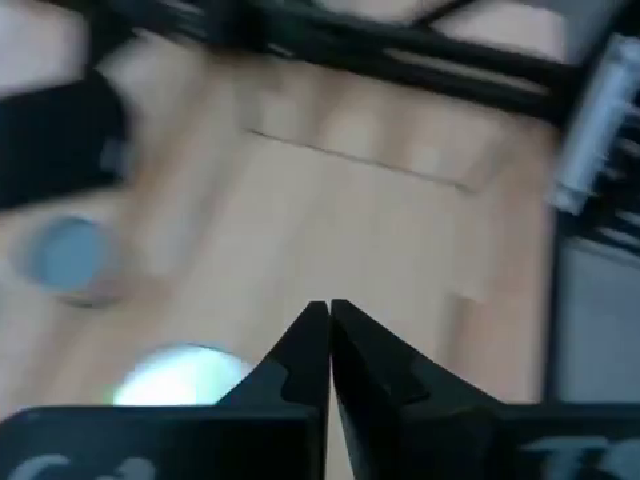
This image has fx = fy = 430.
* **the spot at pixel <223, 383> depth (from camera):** 20.5 cm
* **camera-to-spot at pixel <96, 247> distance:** 32.6 cm
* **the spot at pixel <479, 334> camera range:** 37.6 cm
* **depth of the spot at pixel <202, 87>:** 47.9 cm
